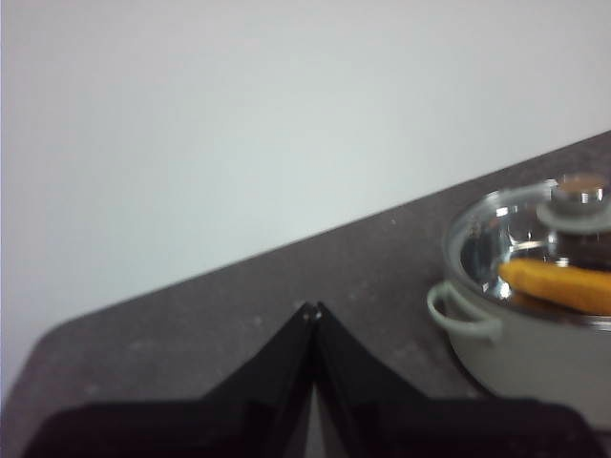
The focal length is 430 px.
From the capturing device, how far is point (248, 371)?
89mm

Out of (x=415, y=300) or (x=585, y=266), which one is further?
(x=415, y=300)

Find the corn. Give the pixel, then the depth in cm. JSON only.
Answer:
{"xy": [562, 282], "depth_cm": 44.0}

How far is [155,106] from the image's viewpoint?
69.1cm

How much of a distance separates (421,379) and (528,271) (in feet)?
0.54

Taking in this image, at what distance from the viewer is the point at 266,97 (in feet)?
2.39

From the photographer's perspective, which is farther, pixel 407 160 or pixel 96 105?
pixel 407 160

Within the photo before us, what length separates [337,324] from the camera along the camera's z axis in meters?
0.11

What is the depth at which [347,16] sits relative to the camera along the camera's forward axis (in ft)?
2.35

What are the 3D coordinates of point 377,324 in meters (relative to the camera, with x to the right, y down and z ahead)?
(0.087, 0.127, 0.578)

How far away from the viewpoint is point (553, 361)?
34.7cm

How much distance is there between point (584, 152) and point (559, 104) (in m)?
0.11

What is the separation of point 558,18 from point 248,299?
771 mm

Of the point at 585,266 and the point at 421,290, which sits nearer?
the point at 585,266

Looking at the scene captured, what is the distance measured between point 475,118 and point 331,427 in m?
0.86

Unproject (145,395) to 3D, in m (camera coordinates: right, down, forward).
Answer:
(-0.218, 0.217, 0.569)

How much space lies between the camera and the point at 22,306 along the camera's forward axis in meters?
0.75

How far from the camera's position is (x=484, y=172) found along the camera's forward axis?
2.975ft
